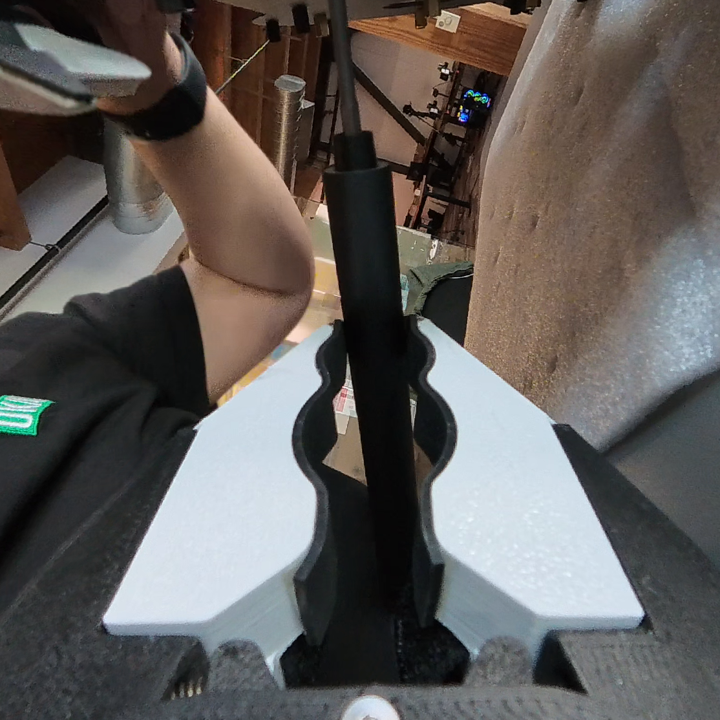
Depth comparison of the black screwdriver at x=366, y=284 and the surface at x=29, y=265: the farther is the surface at x=29, y=265.
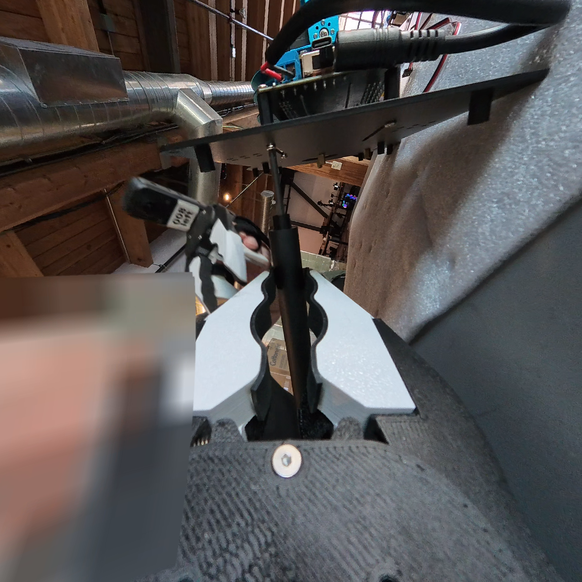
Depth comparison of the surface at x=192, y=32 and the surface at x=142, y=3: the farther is the surface at x=192, y=32.
